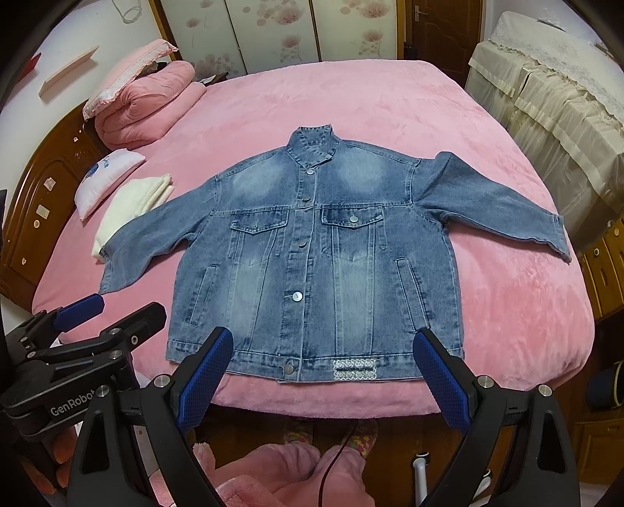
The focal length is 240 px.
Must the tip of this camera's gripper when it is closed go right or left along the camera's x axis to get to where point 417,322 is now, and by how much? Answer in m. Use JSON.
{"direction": "right", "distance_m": 0.188}

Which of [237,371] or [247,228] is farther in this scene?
[247,228]

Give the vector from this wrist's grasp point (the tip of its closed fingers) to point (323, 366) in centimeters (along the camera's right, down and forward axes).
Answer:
(1.7, 15.0, 26.1)

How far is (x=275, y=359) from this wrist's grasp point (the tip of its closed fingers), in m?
0.320

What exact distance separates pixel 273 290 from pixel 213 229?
25.4 cm

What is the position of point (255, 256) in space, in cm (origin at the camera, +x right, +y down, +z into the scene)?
(-12.8, -0.9, 52.6)

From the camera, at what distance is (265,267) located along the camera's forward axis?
0.506 metres

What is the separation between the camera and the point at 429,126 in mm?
719

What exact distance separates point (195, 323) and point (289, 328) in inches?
8.32

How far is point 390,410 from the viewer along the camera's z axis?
1.143 ft

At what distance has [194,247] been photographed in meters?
0.567

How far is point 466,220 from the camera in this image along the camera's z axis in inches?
18.89

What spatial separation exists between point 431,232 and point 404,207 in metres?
0.091

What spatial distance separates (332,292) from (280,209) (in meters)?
0.253

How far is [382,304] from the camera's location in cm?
42.7

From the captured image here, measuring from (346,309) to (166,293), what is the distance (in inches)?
17.37

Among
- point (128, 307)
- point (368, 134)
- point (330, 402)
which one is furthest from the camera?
point (368, 134)

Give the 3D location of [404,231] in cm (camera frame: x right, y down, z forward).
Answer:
(20.4, -6.4, 50.0)

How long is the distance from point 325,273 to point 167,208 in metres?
0.573

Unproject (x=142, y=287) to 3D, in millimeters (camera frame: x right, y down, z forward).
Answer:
(-479, 76, 543)

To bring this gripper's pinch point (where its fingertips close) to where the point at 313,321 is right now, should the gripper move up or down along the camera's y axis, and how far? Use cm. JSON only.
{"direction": "down", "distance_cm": 7.7}

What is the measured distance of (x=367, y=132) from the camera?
73.1 centimetres

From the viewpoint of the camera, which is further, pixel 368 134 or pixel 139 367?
pixel 368 134

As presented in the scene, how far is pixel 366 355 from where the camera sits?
0.390 meters

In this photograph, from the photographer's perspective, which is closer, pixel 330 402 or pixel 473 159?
pixel 330 402

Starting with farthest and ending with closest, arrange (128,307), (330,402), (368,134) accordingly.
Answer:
(368,134) > (128,307) > (330,402)

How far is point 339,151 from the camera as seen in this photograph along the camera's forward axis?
0.674m
